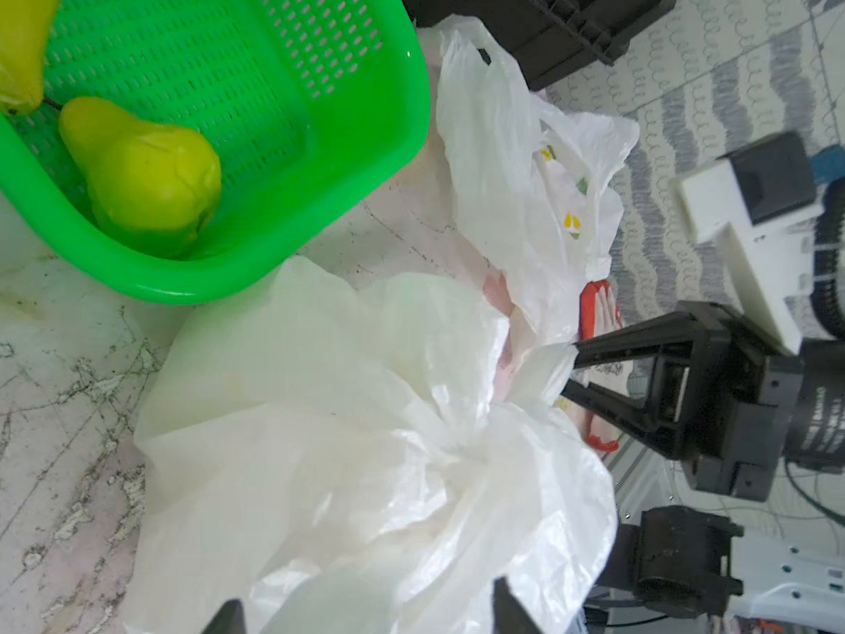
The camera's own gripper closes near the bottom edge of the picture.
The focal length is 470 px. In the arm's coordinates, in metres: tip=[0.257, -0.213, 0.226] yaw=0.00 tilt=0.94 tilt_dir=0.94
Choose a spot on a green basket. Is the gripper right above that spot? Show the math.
Green basket: pixel (251, 43)
Where the gripper would land: (124, 534)
Offset right in the picture ≈ 0.046 m
Offset up in the picture ≈ 0.314 m
Picture right, in the arm's axes = (cos(yaw), sin(yaw)) = (cos(0.00), sin(0.00)) = (1.000, 0.000)
Picture up, in the arm's axes = (-sin(yaw), cos(yaw)) = (0.000, 1.000)
Move = offset right × picture right + offset up × picture up = 0.046 × (1.000, 0.000) + 0.314 × (0.000, 1.000) = (0.046, 0.314) m
Target = tip + move = (0.257, -0.213) + (0.046, 0.314) = (0.303, 0.101) m
Distance to move = √(0.046² + 0.314²) = 0.317 m
Lined up (within 0.02 m)? 0.317 ≥ 0.02, so no
